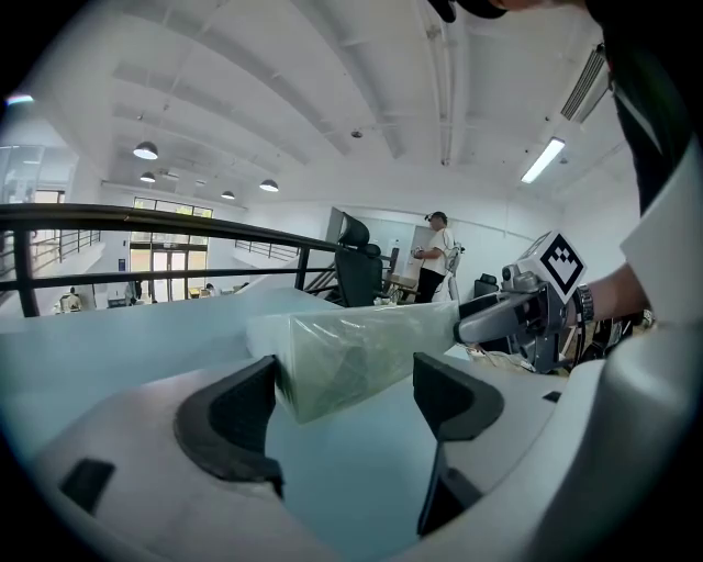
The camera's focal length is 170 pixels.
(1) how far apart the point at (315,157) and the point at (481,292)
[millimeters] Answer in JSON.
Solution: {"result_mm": 5638}
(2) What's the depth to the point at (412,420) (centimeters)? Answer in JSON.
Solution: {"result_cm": 21.7}
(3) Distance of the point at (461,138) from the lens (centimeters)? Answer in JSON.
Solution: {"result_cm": 211.2}
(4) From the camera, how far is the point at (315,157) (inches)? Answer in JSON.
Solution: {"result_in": 173.7}
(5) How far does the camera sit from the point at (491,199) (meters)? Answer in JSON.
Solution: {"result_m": 2.754}
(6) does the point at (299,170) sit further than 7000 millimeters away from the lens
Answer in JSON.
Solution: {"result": false}
